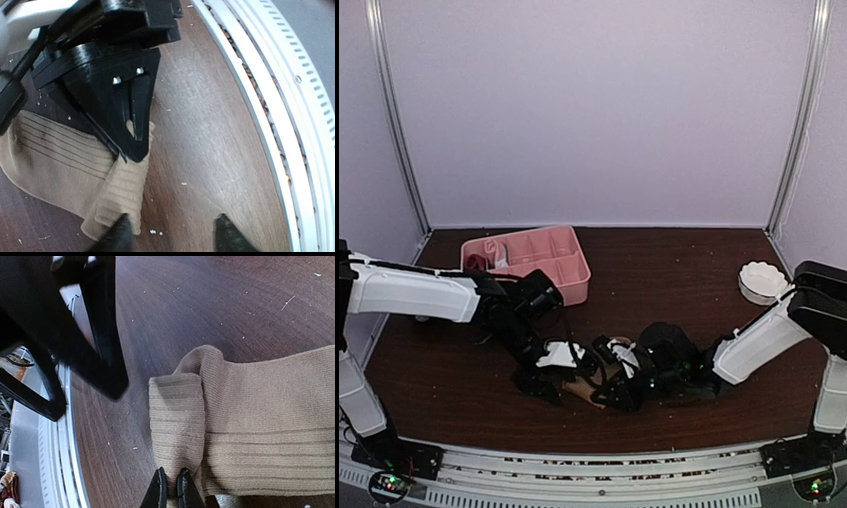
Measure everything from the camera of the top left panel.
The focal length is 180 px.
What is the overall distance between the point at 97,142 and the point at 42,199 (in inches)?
3.42

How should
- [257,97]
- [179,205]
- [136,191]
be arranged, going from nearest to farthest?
[136,191] < [179,205] < [257,97]

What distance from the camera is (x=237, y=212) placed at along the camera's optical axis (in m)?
0.144

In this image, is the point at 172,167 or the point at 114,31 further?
the point at 172,167

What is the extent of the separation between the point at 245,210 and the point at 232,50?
0.163 metres

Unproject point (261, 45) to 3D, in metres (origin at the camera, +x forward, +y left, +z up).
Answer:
(0.173, -0.106, 0.101)

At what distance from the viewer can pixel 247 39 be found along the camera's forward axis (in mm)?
174

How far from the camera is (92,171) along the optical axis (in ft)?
0.459

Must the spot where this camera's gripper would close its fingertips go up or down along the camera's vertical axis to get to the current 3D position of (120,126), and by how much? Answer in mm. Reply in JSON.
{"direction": "up", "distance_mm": 56}

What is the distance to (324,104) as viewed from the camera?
0.542 feet

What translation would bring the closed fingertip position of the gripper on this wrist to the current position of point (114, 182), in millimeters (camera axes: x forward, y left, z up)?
(27, 43, 16)

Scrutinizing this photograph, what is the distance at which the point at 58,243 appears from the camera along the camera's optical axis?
0.417 ft

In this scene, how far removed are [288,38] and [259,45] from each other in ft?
0.184

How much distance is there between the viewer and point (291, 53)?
6.82 inches

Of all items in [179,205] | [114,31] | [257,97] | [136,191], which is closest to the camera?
[114,31]

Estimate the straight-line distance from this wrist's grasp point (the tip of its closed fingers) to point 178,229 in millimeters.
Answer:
57

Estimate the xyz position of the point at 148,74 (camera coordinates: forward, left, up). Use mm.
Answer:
(112, 16, 38)

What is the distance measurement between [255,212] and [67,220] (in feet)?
0.593

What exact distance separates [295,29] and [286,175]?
20.3cm

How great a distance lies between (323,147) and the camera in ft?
0.514

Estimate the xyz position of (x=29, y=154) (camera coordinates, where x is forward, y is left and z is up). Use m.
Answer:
(0.139, 0.146, -0.024)

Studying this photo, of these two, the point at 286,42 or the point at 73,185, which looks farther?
the point at 286,42

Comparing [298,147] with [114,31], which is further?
[298,147]

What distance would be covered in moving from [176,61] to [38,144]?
0.162 metres

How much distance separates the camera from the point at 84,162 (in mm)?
141

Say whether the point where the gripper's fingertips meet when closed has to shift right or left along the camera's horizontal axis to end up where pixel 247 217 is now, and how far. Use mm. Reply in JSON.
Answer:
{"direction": "right", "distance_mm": 71}

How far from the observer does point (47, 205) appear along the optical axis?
133 mm
